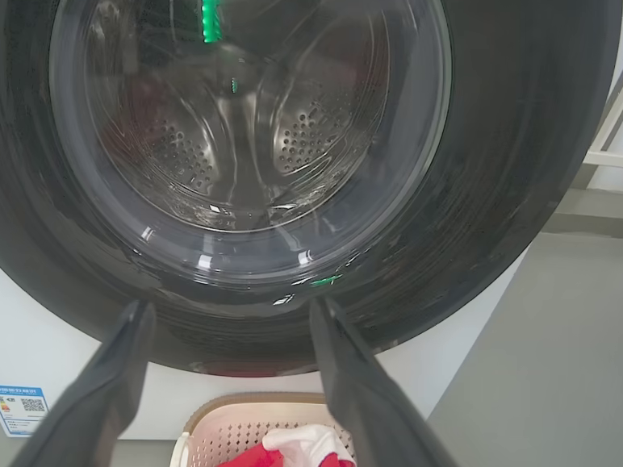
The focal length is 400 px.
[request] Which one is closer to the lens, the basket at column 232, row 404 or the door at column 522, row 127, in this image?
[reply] the door
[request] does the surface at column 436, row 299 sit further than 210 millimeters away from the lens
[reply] yes
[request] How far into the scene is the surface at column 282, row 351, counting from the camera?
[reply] Approximately 411 millimeters.
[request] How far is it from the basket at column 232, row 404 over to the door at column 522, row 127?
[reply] Just about 406 millimeters.
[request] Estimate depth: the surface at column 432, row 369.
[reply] Maybe 499 millimeters.
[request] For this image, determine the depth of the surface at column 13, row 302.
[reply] Depth: 352 millimeters.
